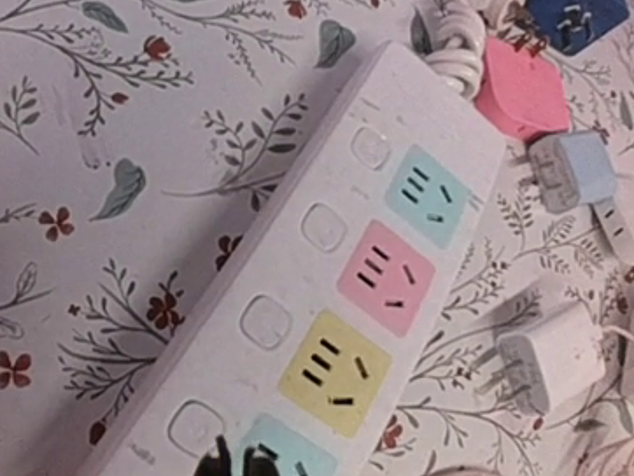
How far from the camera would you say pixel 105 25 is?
0.226m

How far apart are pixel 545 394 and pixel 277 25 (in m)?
0.209

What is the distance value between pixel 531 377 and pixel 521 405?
17 millimetres

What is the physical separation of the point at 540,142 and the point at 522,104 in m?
0.023

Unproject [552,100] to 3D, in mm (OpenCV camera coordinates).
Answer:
(139, -77, 325)

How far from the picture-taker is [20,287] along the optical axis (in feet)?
0.609

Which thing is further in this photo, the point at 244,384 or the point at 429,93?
the point at 429,93

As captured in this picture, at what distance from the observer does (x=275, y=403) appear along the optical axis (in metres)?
0.187

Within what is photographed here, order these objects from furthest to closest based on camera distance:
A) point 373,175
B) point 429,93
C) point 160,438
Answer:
point 429,93, point 373,175, point 160,438

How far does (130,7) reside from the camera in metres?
0.233

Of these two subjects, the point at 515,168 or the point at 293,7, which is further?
the point at 515,168

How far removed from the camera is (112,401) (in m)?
0.191

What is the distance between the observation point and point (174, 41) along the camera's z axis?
23.9 cm

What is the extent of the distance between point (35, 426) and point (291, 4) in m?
0.218

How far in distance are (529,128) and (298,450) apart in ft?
0.711

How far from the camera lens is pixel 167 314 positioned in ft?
0.683

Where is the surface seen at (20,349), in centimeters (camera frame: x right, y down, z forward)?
(-9.8, 3.9, 18.0)

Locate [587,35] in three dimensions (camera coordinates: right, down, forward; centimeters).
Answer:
(18.1, -12.6, 35.0)

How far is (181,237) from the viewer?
0.716 feet

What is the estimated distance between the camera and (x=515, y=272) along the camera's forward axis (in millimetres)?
295

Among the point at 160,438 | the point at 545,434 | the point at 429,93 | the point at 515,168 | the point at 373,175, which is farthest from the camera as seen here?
the point at 515,168

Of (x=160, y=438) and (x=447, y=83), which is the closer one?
(x=160, y=438)

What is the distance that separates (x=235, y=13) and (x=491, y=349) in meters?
0.197
